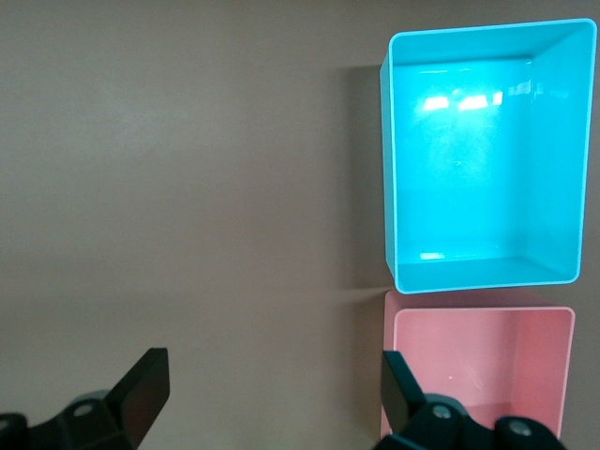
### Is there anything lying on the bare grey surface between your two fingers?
No, the grey surface between my fingers is empty.

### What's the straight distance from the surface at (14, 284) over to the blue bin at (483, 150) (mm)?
750 mm

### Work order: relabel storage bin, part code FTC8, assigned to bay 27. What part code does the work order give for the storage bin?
The part code on the work order is FTC8.

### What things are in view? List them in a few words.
Blue bin, pink bin, black gripper fingers, grey surface

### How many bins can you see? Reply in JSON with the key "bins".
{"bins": 2}

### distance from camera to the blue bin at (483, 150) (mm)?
541 mm

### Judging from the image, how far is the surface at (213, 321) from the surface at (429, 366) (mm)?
356 mm

